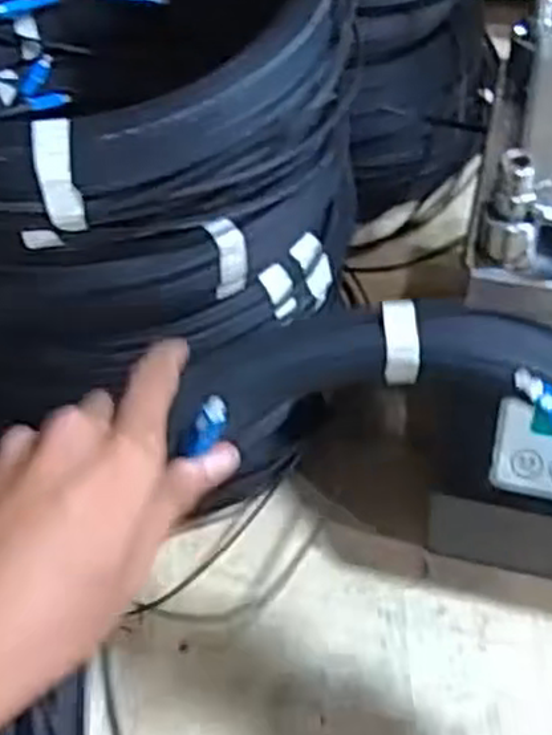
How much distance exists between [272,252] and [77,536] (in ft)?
0.78

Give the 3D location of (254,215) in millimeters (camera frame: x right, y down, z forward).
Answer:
(-12, -82, 485)

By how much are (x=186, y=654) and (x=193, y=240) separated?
299mm

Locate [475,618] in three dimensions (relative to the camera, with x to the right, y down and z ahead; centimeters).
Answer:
(13.3, 16.4, 63.9)

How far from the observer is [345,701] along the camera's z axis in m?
0.61

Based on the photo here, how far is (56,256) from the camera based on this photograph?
460mm

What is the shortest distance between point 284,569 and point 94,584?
33.0 centimetres

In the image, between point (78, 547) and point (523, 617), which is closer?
point (78, 547)

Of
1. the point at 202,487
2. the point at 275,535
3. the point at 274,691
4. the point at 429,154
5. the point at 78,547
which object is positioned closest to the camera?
the point at 78,547

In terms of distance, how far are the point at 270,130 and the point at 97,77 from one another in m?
0.30

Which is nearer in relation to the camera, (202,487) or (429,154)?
(202,487)

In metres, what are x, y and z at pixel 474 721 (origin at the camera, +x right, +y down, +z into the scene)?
(0.122, 0.213, 0.600)

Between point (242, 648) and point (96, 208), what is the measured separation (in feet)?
1.08

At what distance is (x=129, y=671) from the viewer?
0.62 metres

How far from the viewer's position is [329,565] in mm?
654

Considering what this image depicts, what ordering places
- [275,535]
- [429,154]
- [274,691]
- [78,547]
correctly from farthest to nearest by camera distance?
[429,154] > [275,535] > [274,691] > [78,547]

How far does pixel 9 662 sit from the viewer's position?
1.034 ft

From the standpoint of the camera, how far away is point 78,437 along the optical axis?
351mm

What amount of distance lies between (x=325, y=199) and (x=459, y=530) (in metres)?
0.23

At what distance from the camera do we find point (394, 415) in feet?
2.40

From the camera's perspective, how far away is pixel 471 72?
0.80 m

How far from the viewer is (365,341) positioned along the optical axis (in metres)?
0.40

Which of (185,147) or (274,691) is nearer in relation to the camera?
(185,147)
